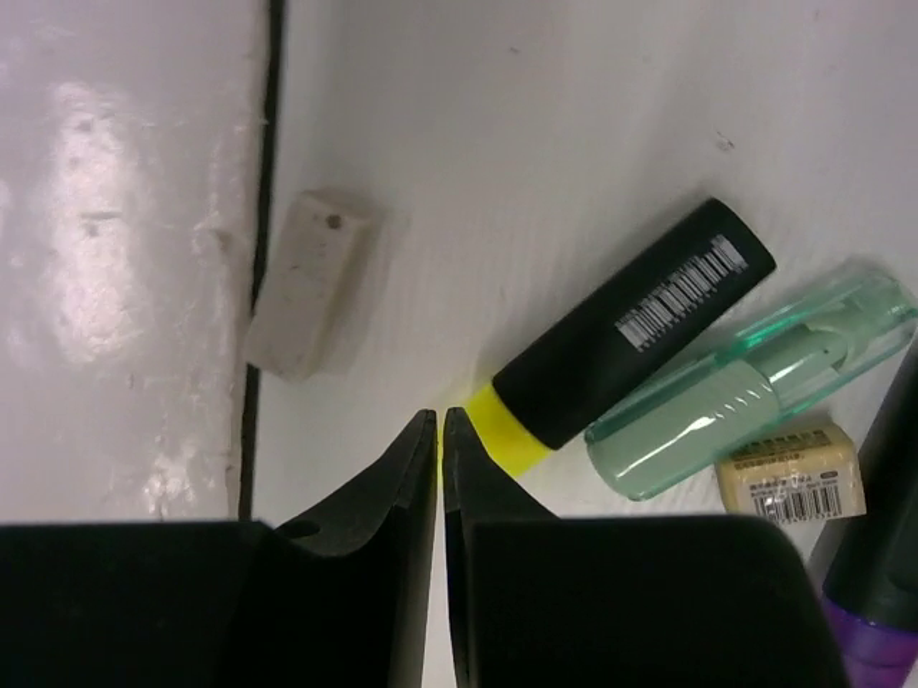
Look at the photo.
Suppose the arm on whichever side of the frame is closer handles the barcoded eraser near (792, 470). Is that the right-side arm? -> Yes
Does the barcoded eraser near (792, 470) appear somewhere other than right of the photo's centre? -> No
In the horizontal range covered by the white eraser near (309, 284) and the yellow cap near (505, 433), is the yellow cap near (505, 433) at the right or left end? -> Right
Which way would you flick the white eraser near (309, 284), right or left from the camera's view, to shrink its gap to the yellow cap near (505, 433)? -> Right
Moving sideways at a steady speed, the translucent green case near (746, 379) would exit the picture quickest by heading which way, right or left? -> Right
